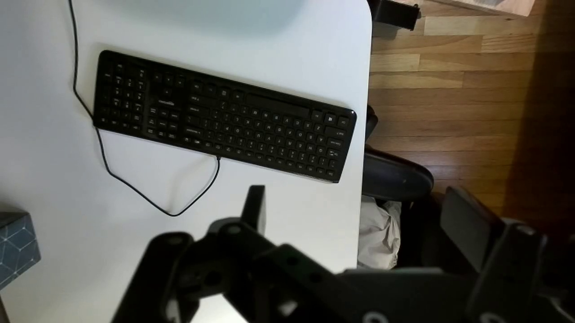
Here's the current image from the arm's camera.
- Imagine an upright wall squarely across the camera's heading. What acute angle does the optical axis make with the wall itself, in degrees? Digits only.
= 18
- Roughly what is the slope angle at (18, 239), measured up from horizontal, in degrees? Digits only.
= 80
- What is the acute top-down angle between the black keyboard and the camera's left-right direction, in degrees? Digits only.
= 13
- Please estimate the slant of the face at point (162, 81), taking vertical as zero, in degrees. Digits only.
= 88
